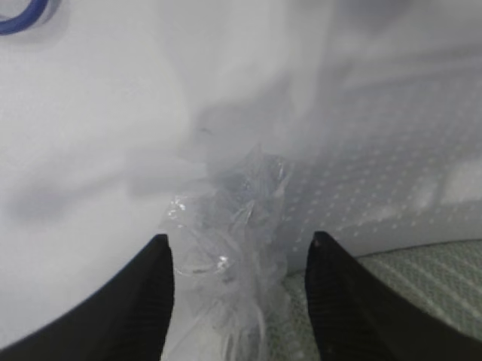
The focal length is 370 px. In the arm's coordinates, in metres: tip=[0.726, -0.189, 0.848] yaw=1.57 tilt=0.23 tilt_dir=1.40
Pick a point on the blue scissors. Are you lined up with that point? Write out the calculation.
Blue scissors: pixel (22, 22)
Where the gripper would land: (213, 179)
Error right in the image ≈ -0.061 m
Error up in the image ≈ 0.064 m
Image right, in the arm's axes = (cos(yaw), sin(yaw)) = (cos(1.57), sin(1.57)) = (0.001, 1.000)
Image up, in the arm's axes = (-sin(yaw), cos(yaw)) = (-1.000, 0.001)
Move = error right * image right + error up * image up = -0.061 * (0.001, 1.000) + 0.064 * (-1.000, 0.001) = (-0.064, -0.061) m
New position = tip + move = (0.726, -0.189) + (-0.064, -0.061) = (0.662, -0.250) m
Length of the move = sqrt((-0.064)^2 + (-0.061)^2) = 0.088 m
Lined up (within 0.02 m)? 0.088 >= 0.02, so no
